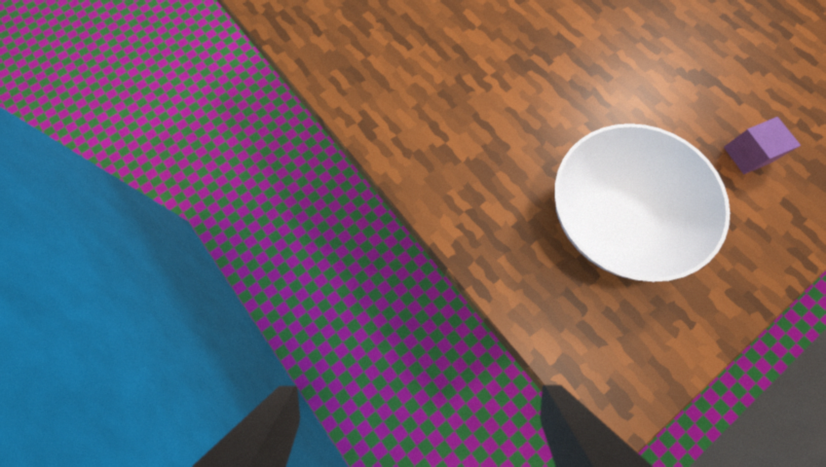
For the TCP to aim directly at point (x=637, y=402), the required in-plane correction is 19 centimetres right and 16 centimetres down.
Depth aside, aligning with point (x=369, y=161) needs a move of 5 centimetres left and 3 centimetres up.
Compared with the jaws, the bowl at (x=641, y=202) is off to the right.
